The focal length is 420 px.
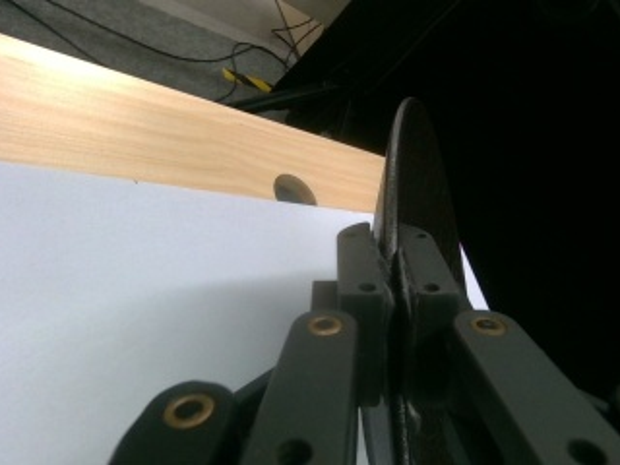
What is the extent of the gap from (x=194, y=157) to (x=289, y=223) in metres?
0.086

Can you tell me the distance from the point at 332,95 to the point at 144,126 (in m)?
1.249

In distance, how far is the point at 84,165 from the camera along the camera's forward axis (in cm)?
25.5

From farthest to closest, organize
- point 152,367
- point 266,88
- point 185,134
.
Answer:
1. point 266,88
2. point 185,134
3. point 152,367

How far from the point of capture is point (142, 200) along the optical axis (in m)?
0.244

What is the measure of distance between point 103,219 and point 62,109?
3.46 inches

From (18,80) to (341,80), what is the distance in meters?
1.270

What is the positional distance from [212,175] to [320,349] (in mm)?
274

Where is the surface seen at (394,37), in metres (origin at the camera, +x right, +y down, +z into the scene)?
(0.262, -0.603, 1.278)

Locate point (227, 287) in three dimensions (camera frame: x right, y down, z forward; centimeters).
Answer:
(-4.9, 3.3, 25.7)

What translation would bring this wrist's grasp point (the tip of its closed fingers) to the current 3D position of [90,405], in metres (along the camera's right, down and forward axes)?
(-0.110, 0.066, 0.070)

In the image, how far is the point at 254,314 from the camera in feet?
0.858

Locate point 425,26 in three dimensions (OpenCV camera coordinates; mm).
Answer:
(349, -624, 1238)

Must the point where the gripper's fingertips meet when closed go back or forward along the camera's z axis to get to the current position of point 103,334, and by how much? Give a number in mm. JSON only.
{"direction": "forward", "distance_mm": 86}

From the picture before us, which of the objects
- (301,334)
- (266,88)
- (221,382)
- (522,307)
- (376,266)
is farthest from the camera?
(266,88)

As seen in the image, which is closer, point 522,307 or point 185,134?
point 185,134

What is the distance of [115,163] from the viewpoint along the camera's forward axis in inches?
10.64

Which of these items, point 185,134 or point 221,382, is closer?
point 221,382

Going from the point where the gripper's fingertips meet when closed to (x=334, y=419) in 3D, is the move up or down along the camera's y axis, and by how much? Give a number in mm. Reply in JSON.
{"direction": "down", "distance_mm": 17}

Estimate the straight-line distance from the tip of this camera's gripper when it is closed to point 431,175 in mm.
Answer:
107

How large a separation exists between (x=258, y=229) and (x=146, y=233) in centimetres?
8.1

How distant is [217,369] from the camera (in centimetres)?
22.8

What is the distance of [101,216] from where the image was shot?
0.223 metres

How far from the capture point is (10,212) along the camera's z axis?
7.67 inches

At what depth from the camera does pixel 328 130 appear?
5.135 ft

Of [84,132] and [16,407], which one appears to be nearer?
[16,407]

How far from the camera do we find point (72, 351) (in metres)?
0.186
